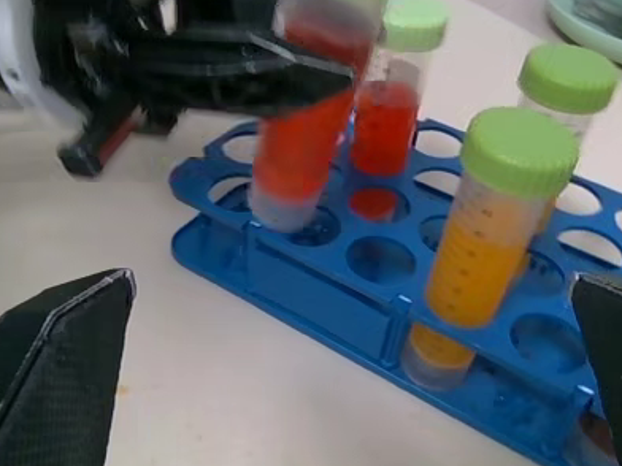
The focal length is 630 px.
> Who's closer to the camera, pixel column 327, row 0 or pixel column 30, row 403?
pixel column 30, row 403
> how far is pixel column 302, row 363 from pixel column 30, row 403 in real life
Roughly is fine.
8 inches
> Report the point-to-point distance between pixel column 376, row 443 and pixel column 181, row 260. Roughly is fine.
5 inches
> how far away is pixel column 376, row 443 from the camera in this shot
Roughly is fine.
9 inches
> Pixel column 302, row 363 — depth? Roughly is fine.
10 inches
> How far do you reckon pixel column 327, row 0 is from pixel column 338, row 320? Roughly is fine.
5 inches
